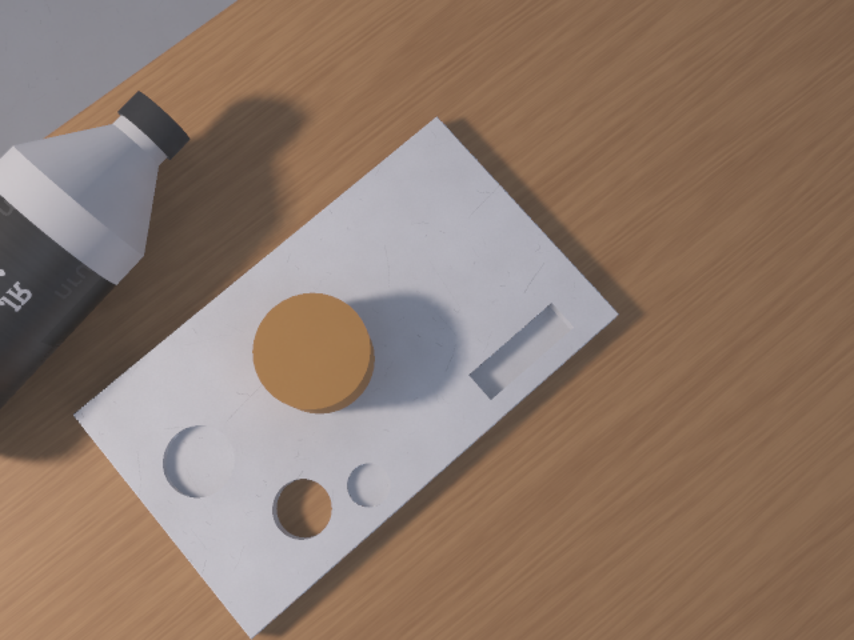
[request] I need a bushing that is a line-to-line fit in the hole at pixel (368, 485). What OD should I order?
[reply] Approximately 0.02 m
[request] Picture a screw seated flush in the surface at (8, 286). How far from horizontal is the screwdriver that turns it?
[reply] Approximately 59 degrees
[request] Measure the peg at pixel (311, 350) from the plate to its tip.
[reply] Approximately 0.03 m
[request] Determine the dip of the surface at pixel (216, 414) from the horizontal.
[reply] Approximately 0 degrees
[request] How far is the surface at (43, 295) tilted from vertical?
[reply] Approximately 38 degrees
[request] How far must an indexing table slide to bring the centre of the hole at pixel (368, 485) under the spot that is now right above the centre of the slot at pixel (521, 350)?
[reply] Approximately 0.09 m
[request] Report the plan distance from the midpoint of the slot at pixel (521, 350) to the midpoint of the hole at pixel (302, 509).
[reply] Approximately 0.12 m
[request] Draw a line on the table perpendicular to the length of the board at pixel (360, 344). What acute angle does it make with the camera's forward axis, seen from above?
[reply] Approximately 41 degrees
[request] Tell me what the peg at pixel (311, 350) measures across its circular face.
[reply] Approximately 0.05 m
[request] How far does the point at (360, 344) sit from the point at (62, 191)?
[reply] Approximately 0.14 m
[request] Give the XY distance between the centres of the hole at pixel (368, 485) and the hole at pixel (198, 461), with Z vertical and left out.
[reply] Approximately 0.08 m
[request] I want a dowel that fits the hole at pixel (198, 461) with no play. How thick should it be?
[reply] Approximately 0.03 m
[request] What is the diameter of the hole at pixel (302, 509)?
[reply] Approximately 0.03 m
